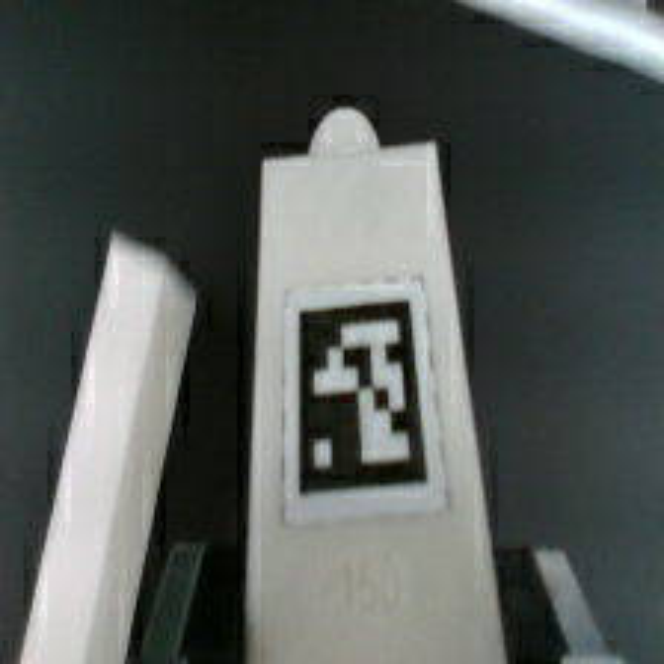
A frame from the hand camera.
Operator: distance camera point (567,348)
Measure in inches. A rough figure will do. Answer in a sentence.
Robot: The distance between the camera and point (567,348) comes out to 7 inches.
Operator: What's the camera's distance to point (647,419)? Measure in inches. A rough figure will do. Answer in a sentence.
Robot: The distance between the lens and point (647,419) is 7 inches.
Operator: How far away does point (555,114) sit from the point where this was shot? Measure in inches. A rough figure will do. Answer in a sentence.
Robot: The distance between the lens and point (555,114) is 7 inches.
Operator: From where this photo was taken, how far away is point (496,404)? Measure in inches. A rough figure will do. Answer in a sentence.
Robot: The range from the camera to point (496,404) is 7 inches.
